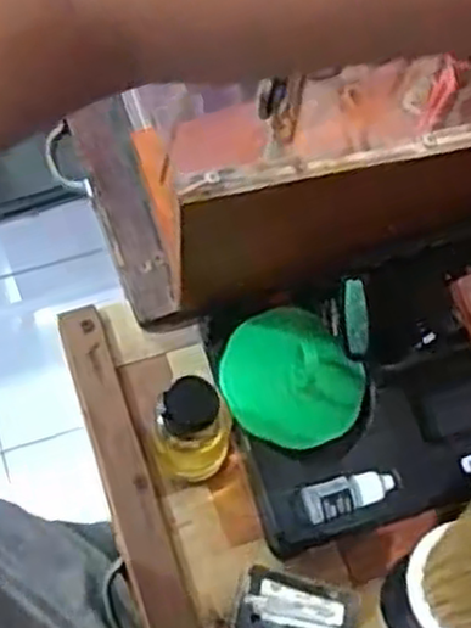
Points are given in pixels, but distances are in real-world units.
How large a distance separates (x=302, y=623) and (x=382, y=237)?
0.687 feet

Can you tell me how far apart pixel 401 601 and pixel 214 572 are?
0.319ft

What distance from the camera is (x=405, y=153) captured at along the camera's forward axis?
1.352ft

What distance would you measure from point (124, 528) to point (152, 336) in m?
0.11

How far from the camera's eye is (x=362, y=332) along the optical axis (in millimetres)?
486

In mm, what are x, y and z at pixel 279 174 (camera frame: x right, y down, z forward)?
(19, -61, 392)

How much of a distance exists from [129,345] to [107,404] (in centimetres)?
4.3

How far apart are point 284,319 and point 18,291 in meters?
1.14

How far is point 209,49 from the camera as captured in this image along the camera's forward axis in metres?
0.21

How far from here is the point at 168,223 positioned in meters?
0.51

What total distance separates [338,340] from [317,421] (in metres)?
0.04

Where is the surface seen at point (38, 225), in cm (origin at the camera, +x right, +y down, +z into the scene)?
(-35.1, -15.7, 158.1)

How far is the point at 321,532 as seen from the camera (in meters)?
0.47

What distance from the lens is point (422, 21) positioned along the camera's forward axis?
0.17 metres

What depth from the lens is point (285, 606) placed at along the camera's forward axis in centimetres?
41.3

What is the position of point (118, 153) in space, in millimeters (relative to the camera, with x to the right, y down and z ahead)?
(-73, -99, 553)

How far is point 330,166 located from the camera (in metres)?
0.40

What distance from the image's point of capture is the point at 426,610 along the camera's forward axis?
391 mm
